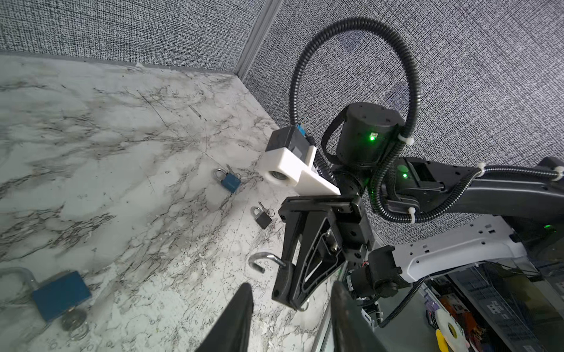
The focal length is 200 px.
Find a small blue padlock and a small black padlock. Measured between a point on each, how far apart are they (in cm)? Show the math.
Small blue padlock: at (230, 181), depth ≈ 44.9 cm
Small black padlock: at (263, 214), depth ≈ 46.5 cm
Difference across the image ≈ 10.4 cm
Depth difference = 46.5 - 44.9 = 1.6 cm
Total distance = sqrt(difference across the image^2 + depth difference^2) = sqrt(10.4^2 + 1.6^2) = 10.5 cm
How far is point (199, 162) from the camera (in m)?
0.443
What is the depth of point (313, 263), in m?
0.208
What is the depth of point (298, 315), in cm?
39.0
